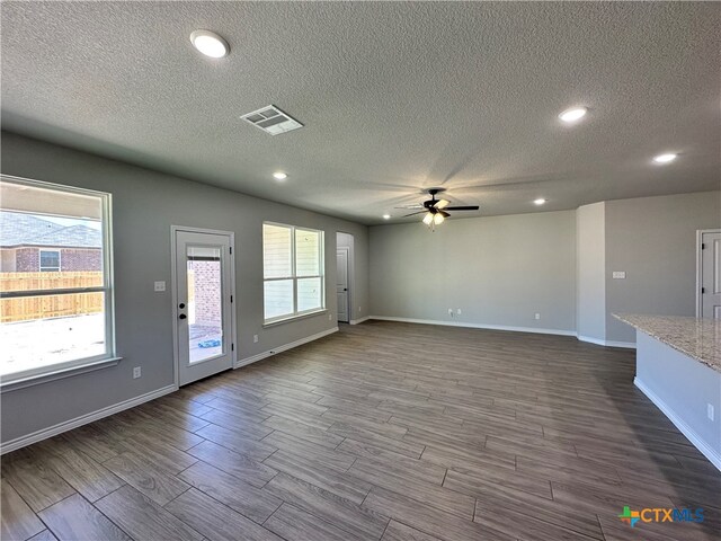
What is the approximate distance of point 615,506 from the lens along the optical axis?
5.98 ft

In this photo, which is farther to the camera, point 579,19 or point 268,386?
point 268,386

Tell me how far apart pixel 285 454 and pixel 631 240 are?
251 inches

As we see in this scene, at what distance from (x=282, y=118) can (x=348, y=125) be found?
52 centimetres

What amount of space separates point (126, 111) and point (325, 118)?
4.70 ft

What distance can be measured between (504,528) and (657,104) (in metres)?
2.93

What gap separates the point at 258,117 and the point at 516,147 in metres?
2.33

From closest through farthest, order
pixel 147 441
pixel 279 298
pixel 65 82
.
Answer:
pixel 65 82, pixel 147 441, pixel 279 298

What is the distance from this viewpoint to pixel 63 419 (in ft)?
8.99

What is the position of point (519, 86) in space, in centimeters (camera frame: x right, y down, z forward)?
(100, -116, 184)

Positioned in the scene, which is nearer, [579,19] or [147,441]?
[579,19]

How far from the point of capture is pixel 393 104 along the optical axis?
205 centimetres

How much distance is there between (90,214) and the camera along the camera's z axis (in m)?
3.00

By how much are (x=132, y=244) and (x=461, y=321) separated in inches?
262

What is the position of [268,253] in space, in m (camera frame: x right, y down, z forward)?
(-1.64, -0.31, 5.25)

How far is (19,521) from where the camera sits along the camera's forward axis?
5.85 ft

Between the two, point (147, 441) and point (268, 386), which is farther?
point (268, 386)

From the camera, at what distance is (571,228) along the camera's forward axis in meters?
6.14

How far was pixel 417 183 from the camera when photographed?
398 centimetres

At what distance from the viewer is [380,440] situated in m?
2.56

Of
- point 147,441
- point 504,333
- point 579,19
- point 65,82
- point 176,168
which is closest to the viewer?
point 579,19

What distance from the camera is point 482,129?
242 cm

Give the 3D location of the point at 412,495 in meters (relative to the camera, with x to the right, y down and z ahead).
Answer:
(0.35, 1.49, 1.94)
